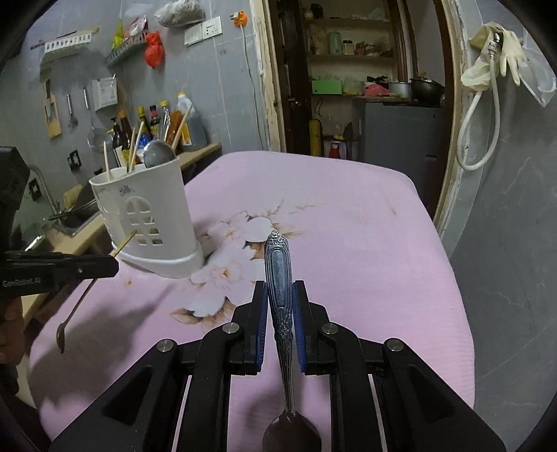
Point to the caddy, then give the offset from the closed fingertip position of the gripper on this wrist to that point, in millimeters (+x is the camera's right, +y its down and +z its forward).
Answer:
(146, 223), offset (-141, -47, 72)

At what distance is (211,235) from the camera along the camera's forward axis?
29.3 centimetres

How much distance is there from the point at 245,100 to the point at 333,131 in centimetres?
129.5

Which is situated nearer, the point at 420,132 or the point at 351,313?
the point at 351,313

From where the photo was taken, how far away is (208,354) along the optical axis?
0.208 feet

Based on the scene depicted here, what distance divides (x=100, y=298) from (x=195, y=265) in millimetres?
156

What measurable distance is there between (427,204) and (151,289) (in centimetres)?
136.7

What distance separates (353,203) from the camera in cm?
31.3

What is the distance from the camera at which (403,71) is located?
115.0 centimetres

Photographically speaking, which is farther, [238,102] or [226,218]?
[238,102]

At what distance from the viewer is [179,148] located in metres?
0.768

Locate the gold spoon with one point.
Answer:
(75,309)

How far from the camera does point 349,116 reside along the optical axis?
1634mm

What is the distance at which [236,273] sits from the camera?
23.0 cm

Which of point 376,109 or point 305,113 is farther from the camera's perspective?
point 305,113

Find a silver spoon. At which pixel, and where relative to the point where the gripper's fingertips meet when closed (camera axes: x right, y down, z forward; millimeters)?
(279, 264), offset (0, -17, -3)

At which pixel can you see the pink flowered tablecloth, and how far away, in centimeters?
(348, 243), 24.4 centimeters

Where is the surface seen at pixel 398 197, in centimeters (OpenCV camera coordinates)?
(20.3, -5.8, 31.3)

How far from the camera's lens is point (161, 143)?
0.185 m

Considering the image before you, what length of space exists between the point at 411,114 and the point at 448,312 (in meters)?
1.060

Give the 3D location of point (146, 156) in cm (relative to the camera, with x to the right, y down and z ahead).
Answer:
(-12.9, -7.5, 17.4)
